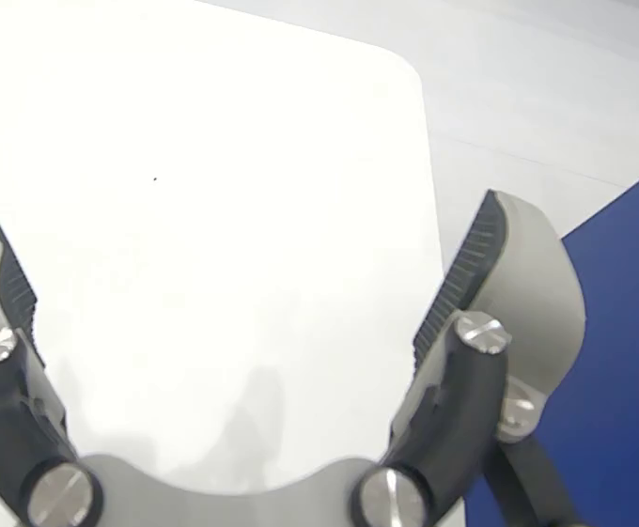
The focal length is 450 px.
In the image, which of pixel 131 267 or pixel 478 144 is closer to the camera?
pixel 131 267

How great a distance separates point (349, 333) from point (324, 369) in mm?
32

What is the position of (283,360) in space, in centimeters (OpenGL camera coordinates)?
(-2.1, -6.1, -29.9)

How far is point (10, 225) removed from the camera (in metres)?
0.273

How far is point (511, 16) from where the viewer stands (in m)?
2.149

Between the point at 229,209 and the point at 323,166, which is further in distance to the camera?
the point at 323,166

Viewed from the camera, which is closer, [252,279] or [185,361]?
[185,361]

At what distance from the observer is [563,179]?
1.678 metres

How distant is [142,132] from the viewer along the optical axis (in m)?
0.347

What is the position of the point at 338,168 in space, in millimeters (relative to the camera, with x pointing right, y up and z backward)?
(20, 80, -398)

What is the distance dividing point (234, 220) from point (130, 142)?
109mm

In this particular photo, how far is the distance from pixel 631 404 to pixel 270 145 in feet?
0.984

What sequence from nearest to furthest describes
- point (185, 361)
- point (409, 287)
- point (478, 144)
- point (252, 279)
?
point (185, 361) < point (252, 279) < point (409, 287) < point (478, 144)

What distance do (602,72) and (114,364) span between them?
2440mm

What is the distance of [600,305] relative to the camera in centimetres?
38.7

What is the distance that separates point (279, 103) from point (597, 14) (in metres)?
2.643

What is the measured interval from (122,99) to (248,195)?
0.474 feet

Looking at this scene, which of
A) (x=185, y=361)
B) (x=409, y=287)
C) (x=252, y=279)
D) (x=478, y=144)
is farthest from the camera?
(x=478, y=144)

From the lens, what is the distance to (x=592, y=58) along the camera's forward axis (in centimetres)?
214.6

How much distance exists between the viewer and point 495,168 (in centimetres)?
160.2

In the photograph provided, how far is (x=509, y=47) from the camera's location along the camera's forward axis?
6.553 feet

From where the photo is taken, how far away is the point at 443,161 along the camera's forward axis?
1546 millimetres

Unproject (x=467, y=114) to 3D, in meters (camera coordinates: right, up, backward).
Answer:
(0.529, 0.528, -1.700)
